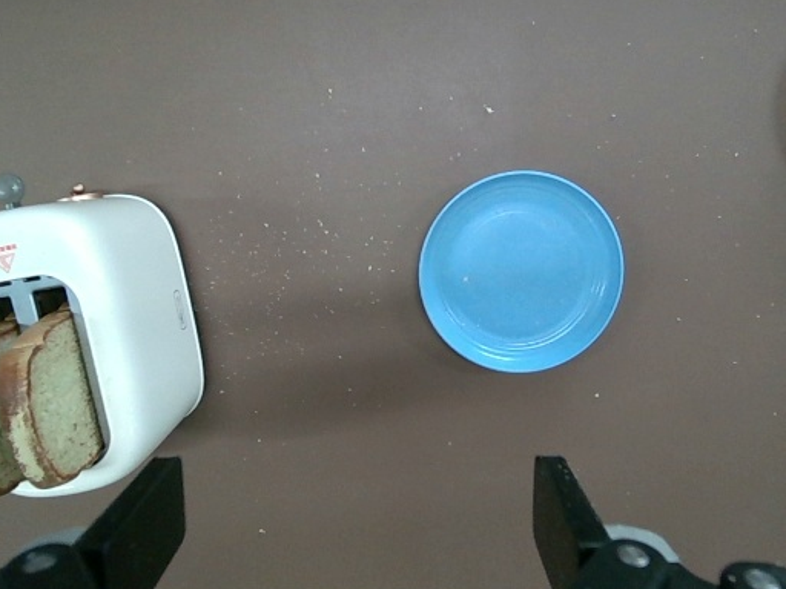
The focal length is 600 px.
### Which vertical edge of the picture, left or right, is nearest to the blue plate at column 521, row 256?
right

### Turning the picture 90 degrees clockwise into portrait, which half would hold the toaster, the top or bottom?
top

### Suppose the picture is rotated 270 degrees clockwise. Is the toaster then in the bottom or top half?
bottom

